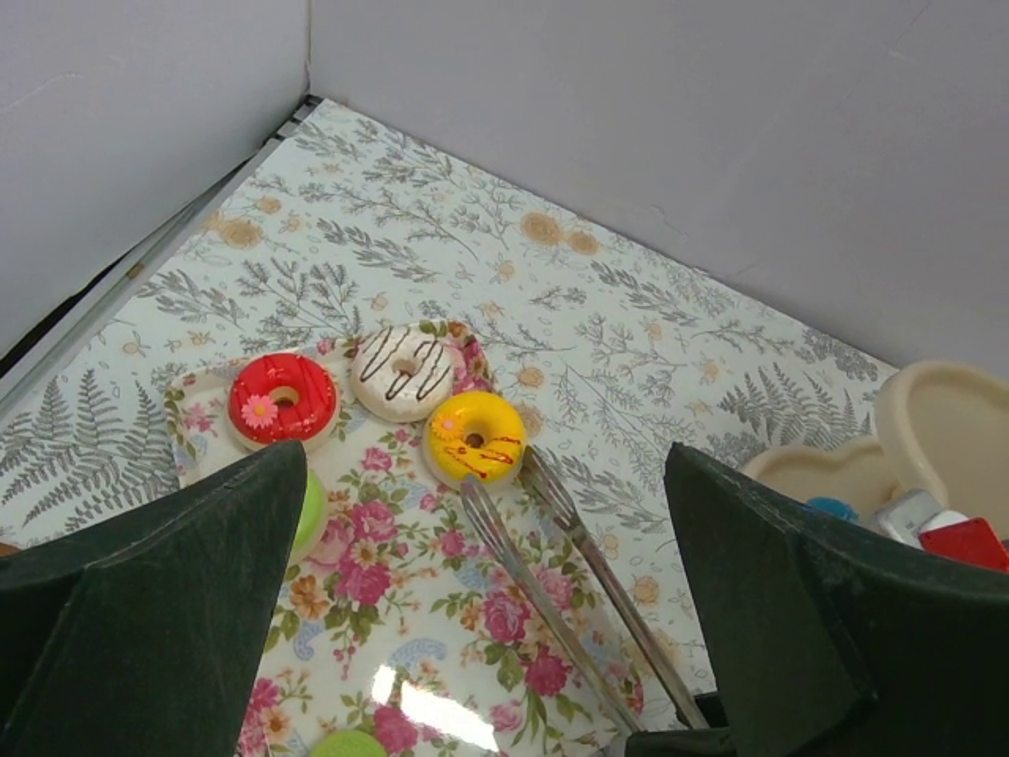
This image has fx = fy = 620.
Query: To get the white donut at <401, 369> to the tray at <404, 639>, which way does it have to go in the frame: down or up?
Result: down
Query: Would the yellow donut at <475, 434> turn out too wide for fingers spreading to 11 centimeters? (yes/no)
Result: No.
Query: Keeping the yellow donut at <475, 434> where it is, which way must the red donut at <286, 398> be moved to reach it, right or left?
Result: right
Query: Is the white donut at <401, 369> wider than 10 centimeters across? (yes/no)
Result: No.
Query: Is the red donut at <286, 398> located up or down from the tray at <404, 639>, as seen in the picture?
Result: up
Query: The yellow donut at <475, 434> stays where it is. Does the tray at <404, 639> need to move up or down in the image to get there?
Result: up
